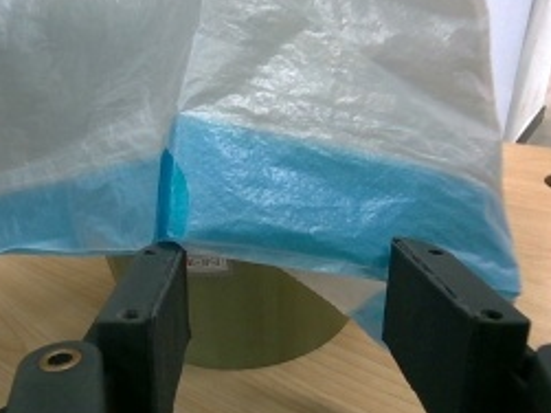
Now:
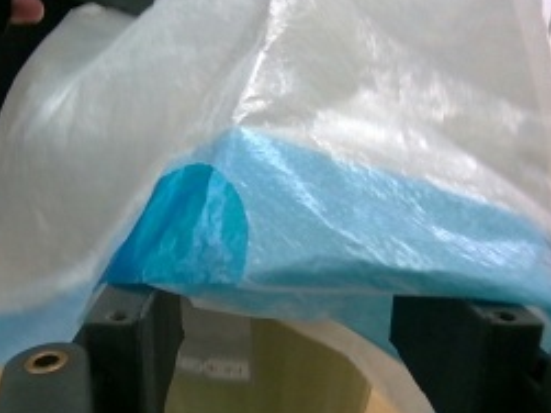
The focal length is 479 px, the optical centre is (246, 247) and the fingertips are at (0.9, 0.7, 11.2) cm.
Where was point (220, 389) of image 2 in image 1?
[201, 286]
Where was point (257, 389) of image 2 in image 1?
[238, 283]
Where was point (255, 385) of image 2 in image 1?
[235, 277]
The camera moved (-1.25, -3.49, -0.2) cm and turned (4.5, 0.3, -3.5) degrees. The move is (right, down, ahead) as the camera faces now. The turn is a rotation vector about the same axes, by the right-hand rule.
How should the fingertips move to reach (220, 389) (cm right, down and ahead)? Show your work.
Match in image 1: (201, 286)
Lens distortion: small
Without the rotation = (201, 286) rotated by (-4.5, -0.3, 3.5) degrees = (195, 321)
Shift in y = 321 − 389 = -68 px
Pixels from centre = 321 − 247 = 74 px
Depth = (focal length × move down − pixels from centre × move ahead) ÷ shift = (479 × (-3.49) − 74 × (-0.2)) ÷ (-68) = (-1671.71 − (-14.8)) ÷ (-68) = -1656.91 ÷ (-68) = 24.4 cm
Right of the camera = (x − centre x) × depth ÷ focal length = (220 − 246) × 24.4 ÷ 479 = -1.3 cm
Down from the camera = (y − centre y) × depth ÷ focal length = (389 − 247) × 24.4 ÷ 479 = 7.2 cm
Offset = (right, down, depth) − fingertips = (-1.3, 7.2, 24.4) − (0.9, 0.7, 11.2) = (-2.2, 6.5, 13.2) cm
Is that point where the fingertips would close? no
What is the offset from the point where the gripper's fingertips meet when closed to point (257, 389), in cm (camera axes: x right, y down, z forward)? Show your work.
Match in image 1: (238, 283)
Lens distortion: small
Without the rotation = (238, 283) rotated by (-4.5, -0.3, 3.5) degrees = (232, 320)
Shift in y = 320 − 389 = -69 px
Pixels from centre = 320 − 247 = 73 px
Depth = (focal length × move down − pixels from centre × move ahead) ÷ shift = (479 × (-3.49) − 73 × (-0.2)) ÷ (-69) = (-1671.71 − (-14.6)) ÷ (-69) = -1657.11 ÷ (-69) = 24.0 cm
Right of the camera = (x − centre x) × depth ÷ focal length = (257 − 246) × 24.0 ÷ 479 = 0.6 cm
Down from the camera = (y − centre y) × depth ÷ focal length = (389 − 247) × 24.0 ÷ 479 = 7.1 cm
Offset = (right, down, depth) − fingertips = (0.6, 7.1, 24.0) − (0.9, 0.7, 11.2) = (-0.3, 6.4, 12.8) cm
Is that point where the fingertips would close? no
